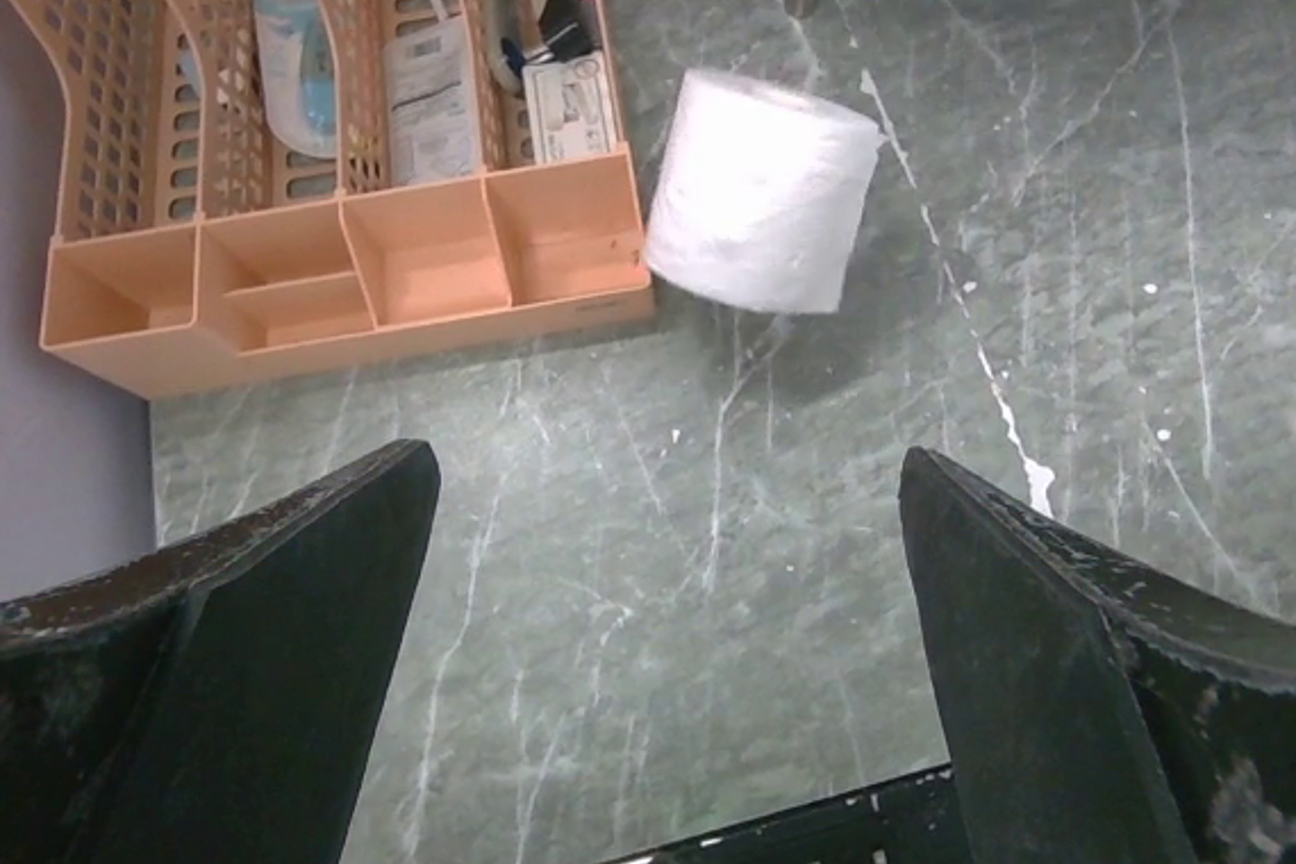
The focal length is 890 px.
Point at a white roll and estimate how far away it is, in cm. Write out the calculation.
Location: (765, 164)
Opposite edges: (733, 306), (787, 92)
Span in pixels = sqrt((787 - 733)^2 + (306 - 92)^2) = 221 px
Real span: about 10.4 cm
Distance from the camera = focal length * real span / span in pixels = 890 * 10.4 / 221 = 41.9 cm
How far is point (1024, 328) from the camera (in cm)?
54.7
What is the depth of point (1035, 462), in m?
0.517
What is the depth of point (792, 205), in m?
0.420
